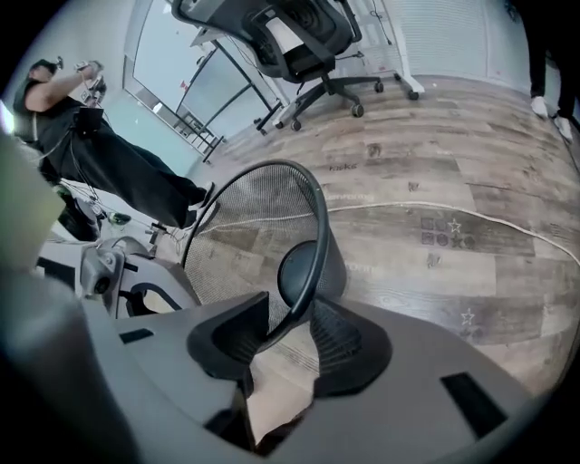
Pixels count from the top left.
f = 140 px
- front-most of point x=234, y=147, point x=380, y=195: point x=380, y=195
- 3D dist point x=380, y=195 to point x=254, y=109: 5.9 feet
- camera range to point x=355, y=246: 1.1 feet
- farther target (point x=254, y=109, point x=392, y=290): point x=254, y=109
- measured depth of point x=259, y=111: 4.3 feet
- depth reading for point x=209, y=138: 8.4 feet
